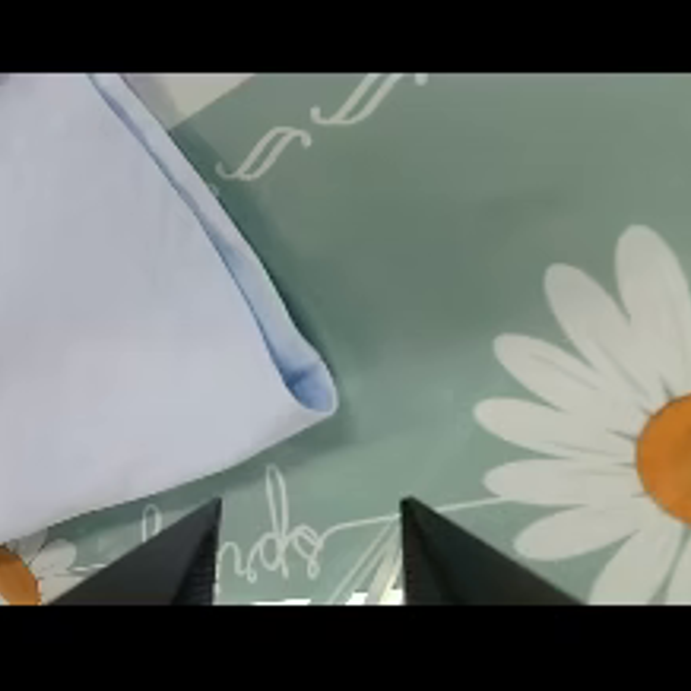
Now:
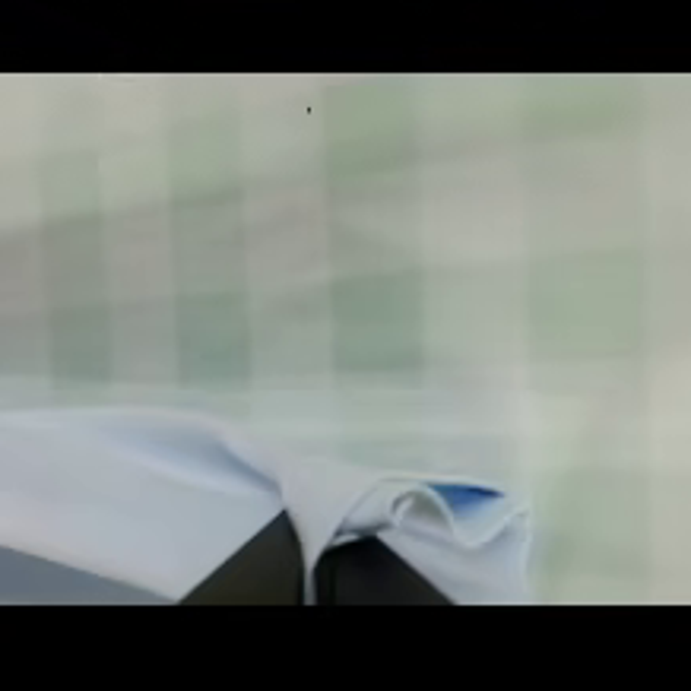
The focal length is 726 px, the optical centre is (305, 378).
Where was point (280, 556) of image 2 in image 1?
on the gripper
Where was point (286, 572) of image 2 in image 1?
on the gripper
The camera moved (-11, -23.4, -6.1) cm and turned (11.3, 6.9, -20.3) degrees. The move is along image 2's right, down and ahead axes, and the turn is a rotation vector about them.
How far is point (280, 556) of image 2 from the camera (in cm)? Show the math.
In image 1: it moves with the camera, so can't triangulate
Estimated depth ≈ 15.3 cm
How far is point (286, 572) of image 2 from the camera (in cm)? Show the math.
In image 1: it moves with the camera, so can't triangulate
Estimated depth ≈ 14.6 cm
